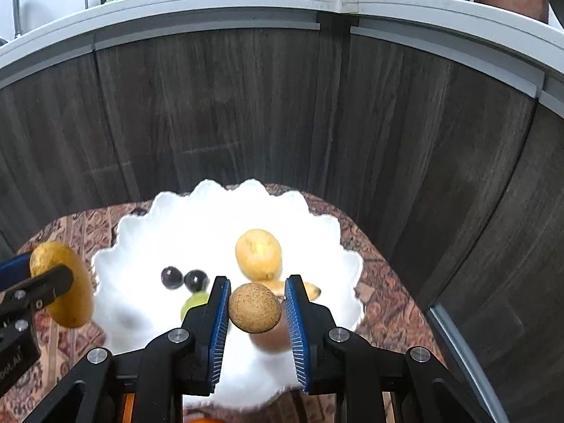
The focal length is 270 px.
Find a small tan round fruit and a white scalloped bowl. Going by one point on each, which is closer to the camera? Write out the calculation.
Small tan round fruit: pixel (254, 307), depth ~ 10.4 cm
White scalloped bowl: pixel (192, 231), depth ~ 35.7 cm
Comparison: 10.4 < 35.7
Closer to the camera: small tan round fruit
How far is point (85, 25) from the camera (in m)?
0.287
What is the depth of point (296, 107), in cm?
51.0
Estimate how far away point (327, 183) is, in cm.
63.7
